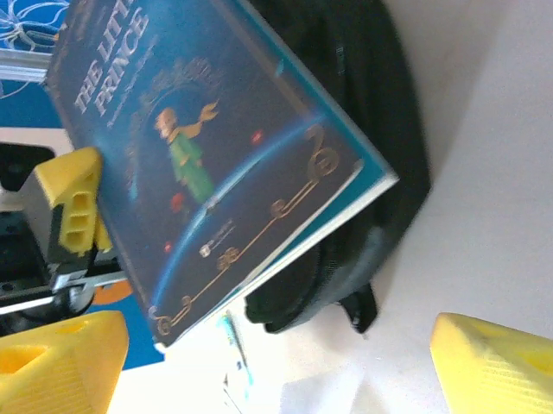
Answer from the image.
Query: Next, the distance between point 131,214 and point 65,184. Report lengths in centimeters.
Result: 4.6 cm
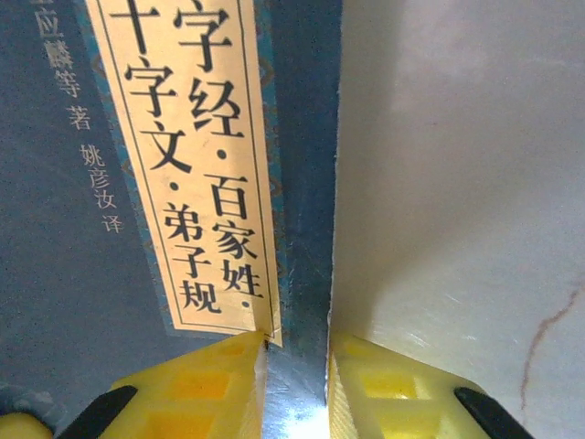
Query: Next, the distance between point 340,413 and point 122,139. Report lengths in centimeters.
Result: 6.7 cm
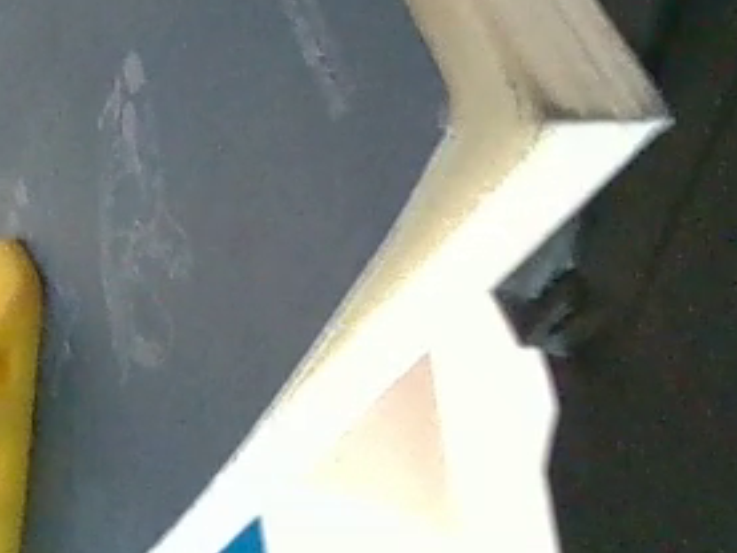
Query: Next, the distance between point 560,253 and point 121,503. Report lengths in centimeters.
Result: 26.3 cm
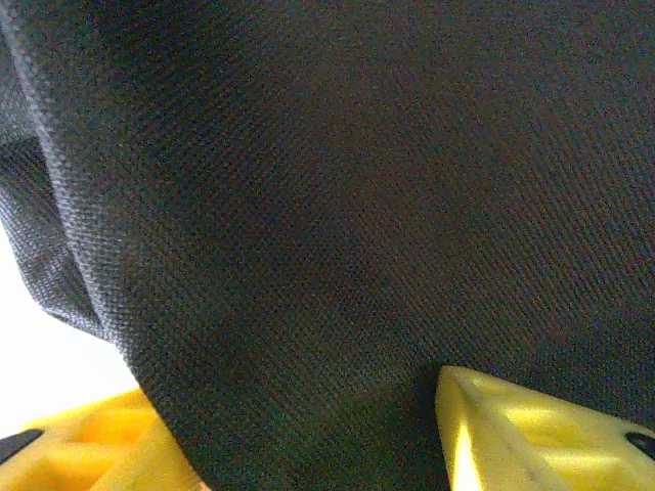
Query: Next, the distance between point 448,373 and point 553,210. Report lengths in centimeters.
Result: 4.8 cm
